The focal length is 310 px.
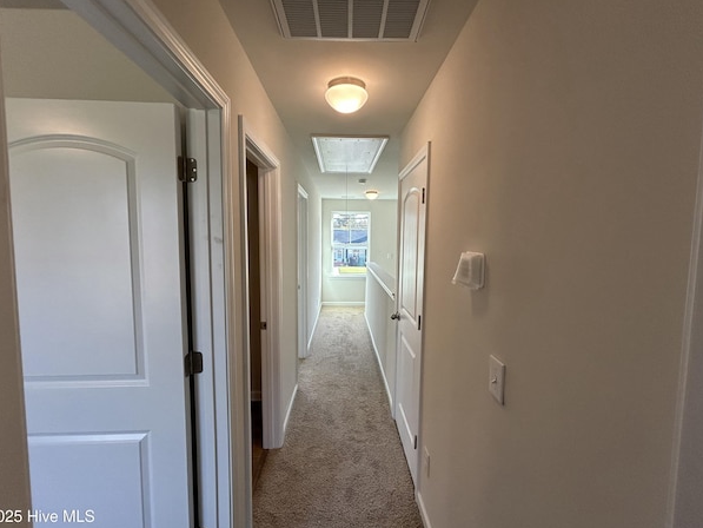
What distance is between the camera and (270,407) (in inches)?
92.1

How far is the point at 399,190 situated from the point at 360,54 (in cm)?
132

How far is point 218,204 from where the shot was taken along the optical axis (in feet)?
3.92

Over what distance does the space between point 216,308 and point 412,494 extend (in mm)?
1734

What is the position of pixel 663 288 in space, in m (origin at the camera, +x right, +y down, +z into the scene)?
(0.46, 0.04, 0.47)

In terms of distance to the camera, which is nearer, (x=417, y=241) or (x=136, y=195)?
(x=136, y=195)

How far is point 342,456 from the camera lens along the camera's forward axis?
230 centimetres

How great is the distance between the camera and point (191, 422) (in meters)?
1.26

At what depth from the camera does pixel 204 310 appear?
1.22 metres

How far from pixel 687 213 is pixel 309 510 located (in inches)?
86.4

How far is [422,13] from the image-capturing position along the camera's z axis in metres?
1.15

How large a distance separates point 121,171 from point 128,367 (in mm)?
724

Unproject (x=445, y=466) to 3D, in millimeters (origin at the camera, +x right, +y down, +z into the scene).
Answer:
(428, 918, 1444)

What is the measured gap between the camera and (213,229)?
3.93ft

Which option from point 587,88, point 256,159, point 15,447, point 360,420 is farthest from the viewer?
point 360,420

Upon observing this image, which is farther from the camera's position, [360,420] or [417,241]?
[360,420]

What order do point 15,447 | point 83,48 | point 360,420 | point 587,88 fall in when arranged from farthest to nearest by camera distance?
point 360,420
point 83,48
point 587,88
point 15,447

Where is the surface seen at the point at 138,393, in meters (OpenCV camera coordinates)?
(-0.81, 0.49, 1.19)

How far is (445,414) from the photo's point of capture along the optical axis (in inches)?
57.1

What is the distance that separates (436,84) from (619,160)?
1324 mm

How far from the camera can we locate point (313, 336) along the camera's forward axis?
16.0ft

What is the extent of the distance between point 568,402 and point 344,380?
302 cm

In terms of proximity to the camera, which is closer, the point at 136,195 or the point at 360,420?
the point at 136,195
